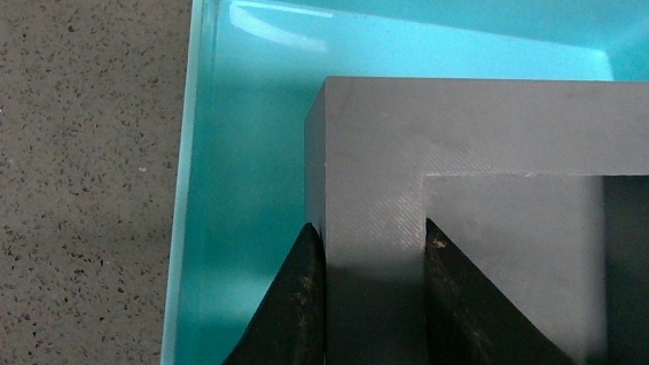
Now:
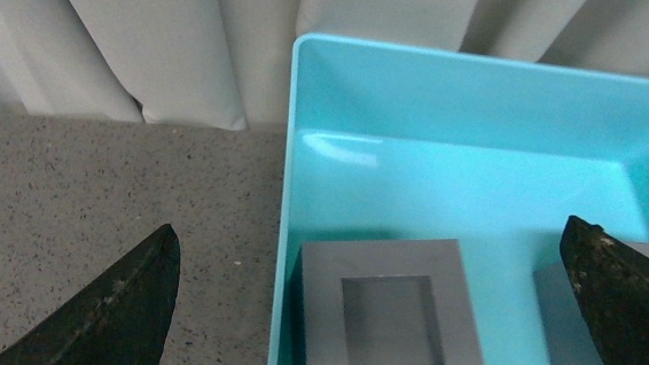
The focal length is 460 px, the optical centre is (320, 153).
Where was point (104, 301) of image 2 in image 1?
on the gripper
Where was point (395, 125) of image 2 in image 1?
out of view
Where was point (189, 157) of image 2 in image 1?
[72, 30]
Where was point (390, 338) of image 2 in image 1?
hidden
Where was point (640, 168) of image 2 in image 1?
[626, 57]
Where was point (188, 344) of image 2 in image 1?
[79, 273]
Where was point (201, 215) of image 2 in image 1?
[90, 107]
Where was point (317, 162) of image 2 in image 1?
[246, 39]
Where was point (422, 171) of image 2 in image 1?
[379, 54]
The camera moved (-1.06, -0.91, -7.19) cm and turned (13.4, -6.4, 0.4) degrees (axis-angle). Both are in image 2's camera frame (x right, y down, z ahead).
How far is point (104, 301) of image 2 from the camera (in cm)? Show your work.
Same point in image 1: it moves with the camera, so can't triangulate
Estimated depth: about 7.4 cm
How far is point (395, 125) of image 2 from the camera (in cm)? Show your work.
Same point in image 1: out of view, so can't triangulate
Estimated depth: about 36.9 cm
